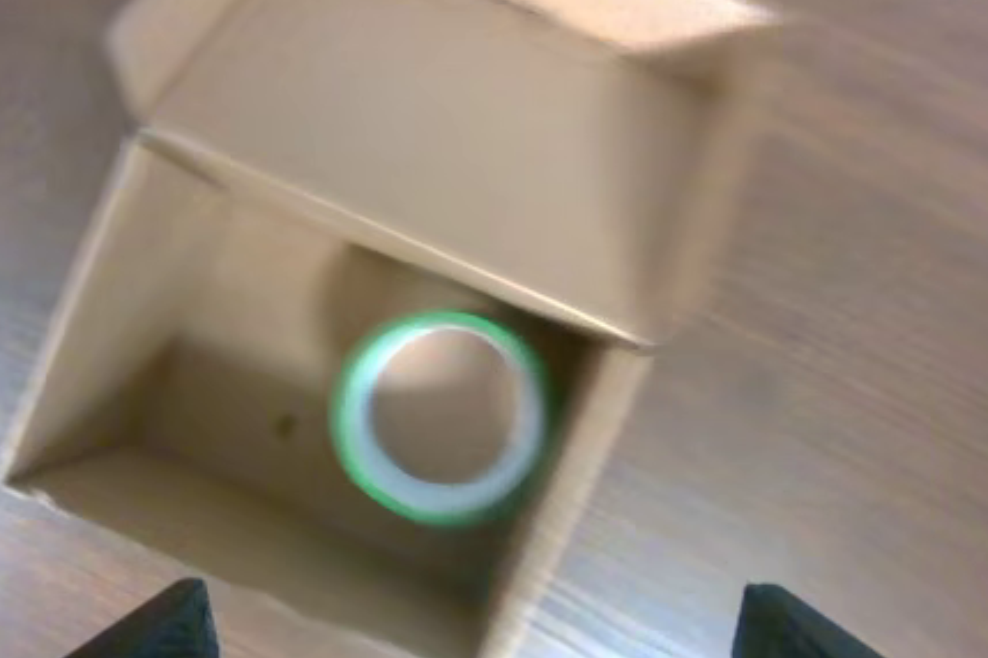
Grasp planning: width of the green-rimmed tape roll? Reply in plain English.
9.8 centimeters, roughly.

